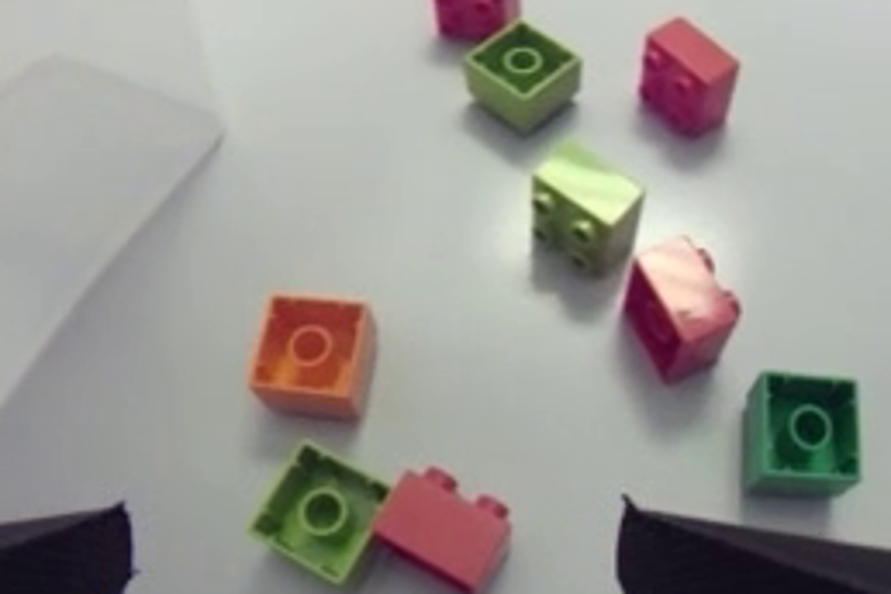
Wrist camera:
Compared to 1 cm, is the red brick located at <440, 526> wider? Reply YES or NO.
YES
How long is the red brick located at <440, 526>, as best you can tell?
~3.3 cm
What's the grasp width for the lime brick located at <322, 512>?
~3.2 cm
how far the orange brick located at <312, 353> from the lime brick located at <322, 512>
~5.0 cm
